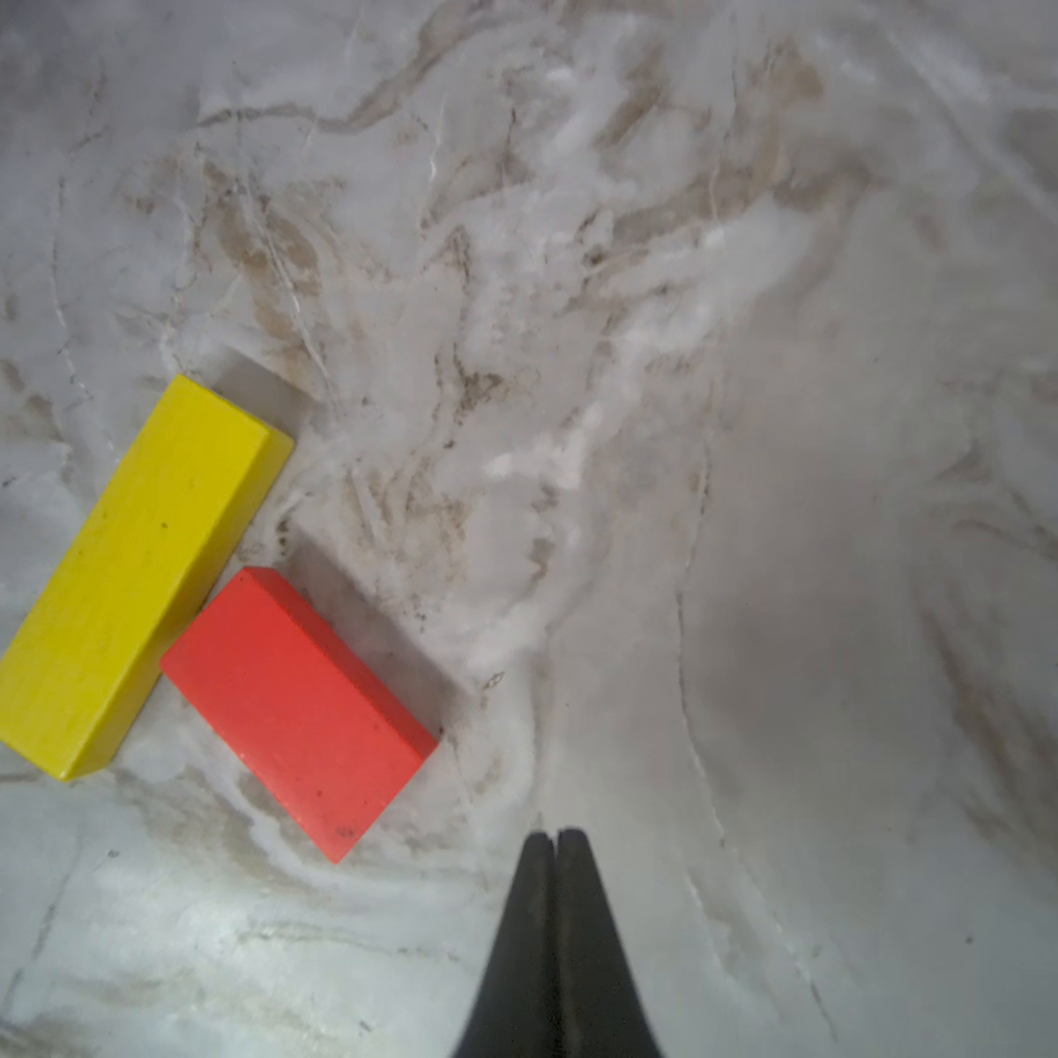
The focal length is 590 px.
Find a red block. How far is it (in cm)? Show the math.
Pixel: (295, 703)
Edges: (206, 610), (387, 803)
Apparent size = √((387 - 206)² + (803 - 610)²) = 265 px
Real size ≈ 6.0 cm
Distance from the camera = focal length · real size / apparent size = 590 · 6.0 / 265 = 13.4 cm
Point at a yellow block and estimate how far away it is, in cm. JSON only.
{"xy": [137, 575], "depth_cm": 14.1}
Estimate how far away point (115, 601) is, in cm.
14.0
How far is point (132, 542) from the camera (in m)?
0.142
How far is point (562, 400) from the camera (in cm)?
15.6
